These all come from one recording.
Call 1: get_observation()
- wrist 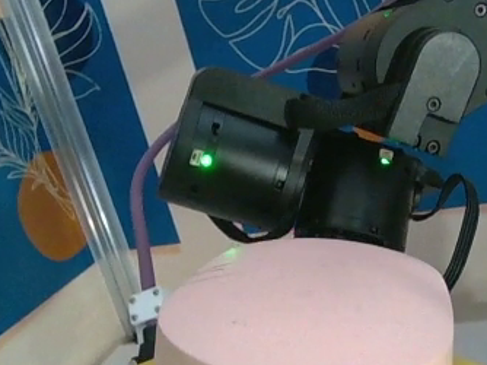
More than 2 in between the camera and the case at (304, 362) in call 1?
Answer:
yes
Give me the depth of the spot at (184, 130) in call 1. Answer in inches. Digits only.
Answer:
10.1
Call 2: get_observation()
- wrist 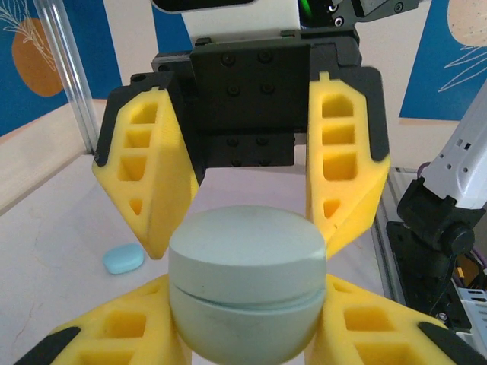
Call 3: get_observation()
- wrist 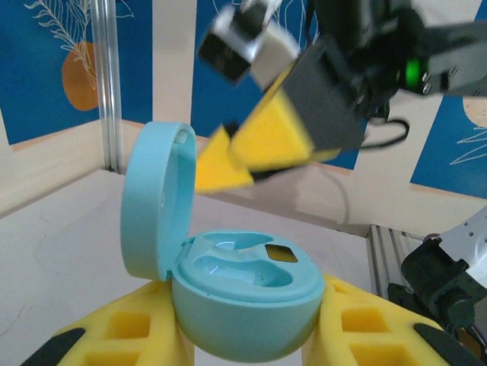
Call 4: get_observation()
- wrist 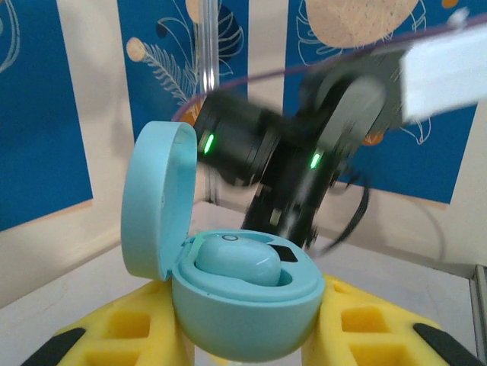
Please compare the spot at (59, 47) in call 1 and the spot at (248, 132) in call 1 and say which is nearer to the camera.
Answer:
spot at (248, 132) in call 1
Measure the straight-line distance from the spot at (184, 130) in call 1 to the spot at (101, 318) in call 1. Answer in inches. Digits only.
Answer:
29.0
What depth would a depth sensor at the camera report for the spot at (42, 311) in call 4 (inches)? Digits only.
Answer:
20.3
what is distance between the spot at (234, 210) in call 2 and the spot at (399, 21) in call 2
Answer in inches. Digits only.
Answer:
24.8
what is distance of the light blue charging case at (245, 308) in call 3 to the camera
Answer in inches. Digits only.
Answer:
2.4
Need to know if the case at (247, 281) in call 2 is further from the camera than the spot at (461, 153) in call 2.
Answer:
no
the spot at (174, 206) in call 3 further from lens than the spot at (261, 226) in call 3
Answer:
no
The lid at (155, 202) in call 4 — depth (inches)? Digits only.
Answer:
2.3
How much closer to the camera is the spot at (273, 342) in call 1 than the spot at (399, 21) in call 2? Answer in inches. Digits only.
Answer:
18.9
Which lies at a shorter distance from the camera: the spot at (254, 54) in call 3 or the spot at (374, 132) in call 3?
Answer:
spot at (254, 54) in call 3
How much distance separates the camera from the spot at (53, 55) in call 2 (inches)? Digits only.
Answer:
27.3
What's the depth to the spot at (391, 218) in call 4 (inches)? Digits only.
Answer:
28.5
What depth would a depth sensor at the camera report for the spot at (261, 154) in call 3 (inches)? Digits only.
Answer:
5.9
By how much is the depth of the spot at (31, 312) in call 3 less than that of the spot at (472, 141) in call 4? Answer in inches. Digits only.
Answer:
7.5
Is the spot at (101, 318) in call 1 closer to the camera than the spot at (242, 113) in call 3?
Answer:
no
